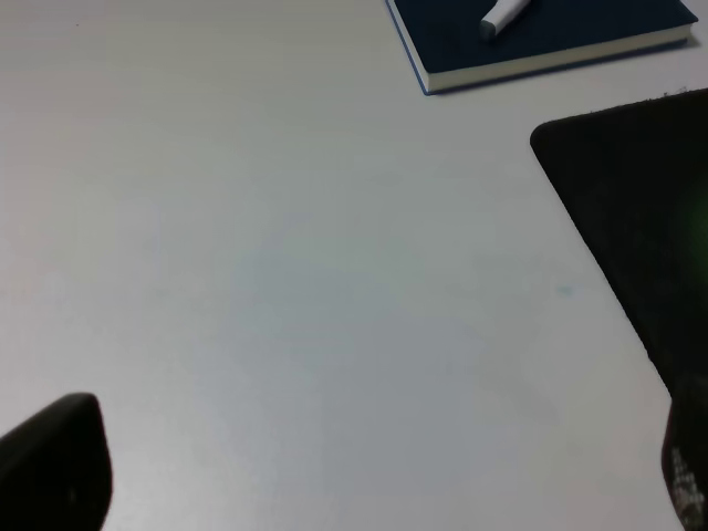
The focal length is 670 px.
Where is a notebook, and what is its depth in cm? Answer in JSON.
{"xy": [556, 33], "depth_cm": 51.1}
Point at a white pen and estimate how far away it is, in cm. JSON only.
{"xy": [492, 28], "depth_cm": 49.9}
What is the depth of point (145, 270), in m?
0.427
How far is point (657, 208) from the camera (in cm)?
43.8
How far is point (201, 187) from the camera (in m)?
0.462
